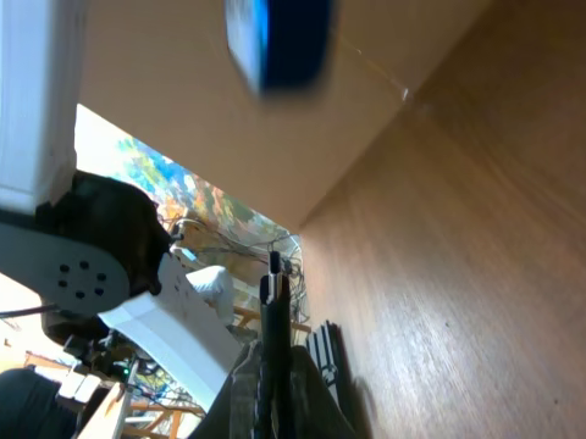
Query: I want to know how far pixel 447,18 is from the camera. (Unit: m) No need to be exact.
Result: 0.70
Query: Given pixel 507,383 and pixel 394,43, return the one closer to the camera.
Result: pixel 507,383
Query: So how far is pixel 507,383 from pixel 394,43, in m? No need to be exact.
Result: 0.59
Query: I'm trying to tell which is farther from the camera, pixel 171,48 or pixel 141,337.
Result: pixel 171,48
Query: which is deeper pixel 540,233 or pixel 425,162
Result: pixel 425,162
